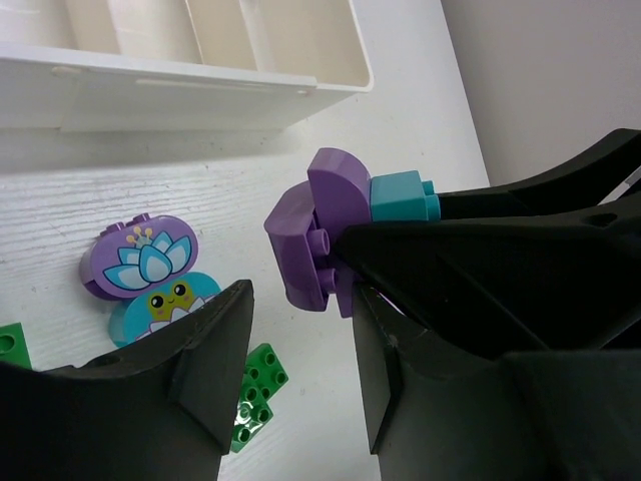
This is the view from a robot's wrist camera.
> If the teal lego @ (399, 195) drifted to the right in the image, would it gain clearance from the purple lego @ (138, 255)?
yes
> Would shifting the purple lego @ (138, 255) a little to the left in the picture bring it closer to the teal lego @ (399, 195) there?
no
